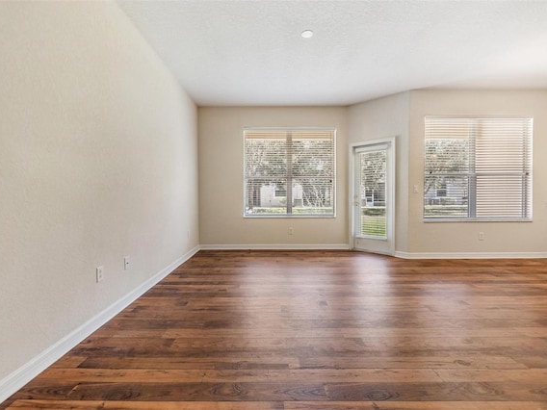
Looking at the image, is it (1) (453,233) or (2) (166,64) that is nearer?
(2) (166,64)

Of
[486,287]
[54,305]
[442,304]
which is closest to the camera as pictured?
[54,305]

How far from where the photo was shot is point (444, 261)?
4.17 m

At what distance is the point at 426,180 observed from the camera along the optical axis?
14.4 ft

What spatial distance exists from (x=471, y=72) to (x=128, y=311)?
5.16 m

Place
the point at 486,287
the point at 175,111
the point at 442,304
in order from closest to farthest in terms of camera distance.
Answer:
the point at 442,304 < the point at 486,287 < the point at 175,111

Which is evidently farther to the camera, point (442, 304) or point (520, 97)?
point (520, 97)

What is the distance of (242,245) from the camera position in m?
5.10

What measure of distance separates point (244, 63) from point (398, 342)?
338 cm

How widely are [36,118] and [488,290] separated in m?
4.25

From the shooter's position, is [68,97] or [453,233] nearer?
[68,97]

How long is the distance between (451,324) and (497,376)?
2.03 ft

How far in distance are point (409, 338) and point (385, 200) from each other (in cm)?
315

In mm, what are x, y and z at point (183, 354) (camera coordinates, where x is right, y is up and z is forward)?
(-592, -985, 1696)

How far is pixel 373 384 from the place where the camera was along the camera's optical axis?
4.67ft

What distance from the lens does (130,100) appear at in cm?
251

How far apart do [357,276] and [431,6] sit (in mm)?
2936

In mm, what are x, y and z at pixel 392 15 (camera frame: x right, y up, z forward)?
(1130, 1797, 2471)

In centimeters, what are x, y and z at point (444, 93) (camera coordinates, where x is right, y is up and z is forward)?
(283, 184, 432)

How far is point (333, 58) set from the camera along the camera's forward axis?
3.22 meters

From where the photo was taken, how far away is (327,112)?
5029 millimetres

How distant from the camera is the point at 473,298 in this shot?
2628mm

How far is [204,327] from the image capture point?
6.71ft
